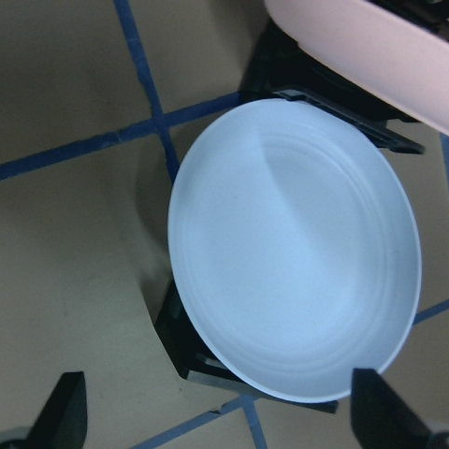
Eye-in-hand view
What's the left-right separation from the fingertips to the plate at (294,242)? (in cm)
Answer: 7.1 to the right
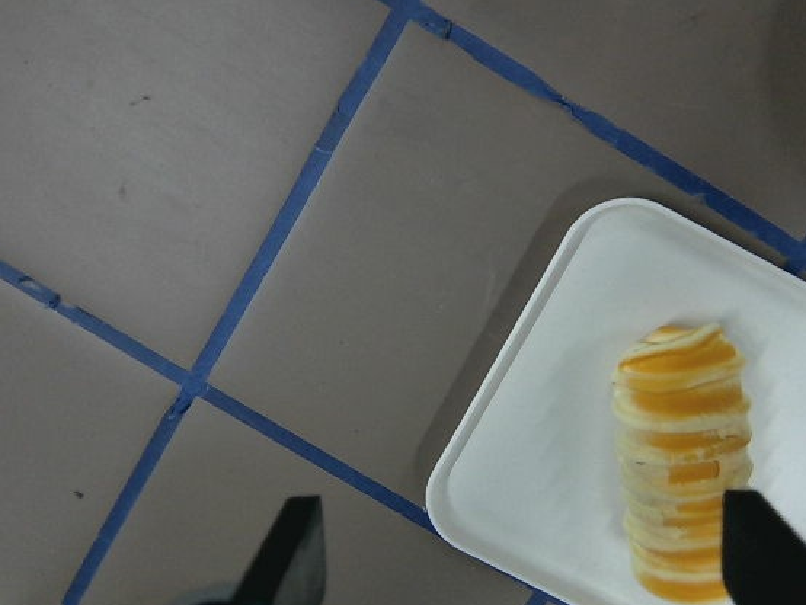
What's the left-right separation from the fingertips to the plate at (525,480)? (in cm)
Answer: 2.0 to the right
